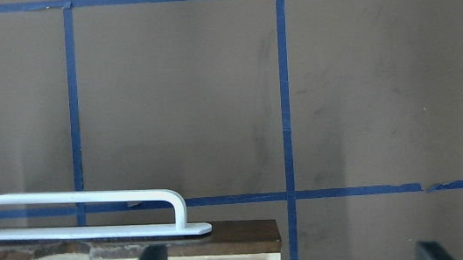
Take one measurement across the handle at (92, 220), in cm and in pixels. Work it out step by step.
Actual size ≈ 3.5 cm
Opposite edges: (92, 192), (93, 237)
Size in the image = √((93 − 92)² + (237 − 192)²) = 45 px
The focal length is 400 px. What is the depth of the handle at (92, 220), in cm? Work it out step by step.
Distance from the camera = focal length × actual size / size in the image = 400 × 3.5 / 45 = 31.1 cm
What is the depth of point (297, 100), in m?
0.473
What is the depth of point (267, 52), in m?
0.470
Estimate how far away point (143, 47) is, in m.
0.467
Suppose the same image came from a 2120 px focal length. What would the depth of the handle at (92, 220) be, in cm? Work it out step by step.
Distance from the camera = focal length × actual size / size in the image = 2120 × 3.5 / 45 = 164.9 cm
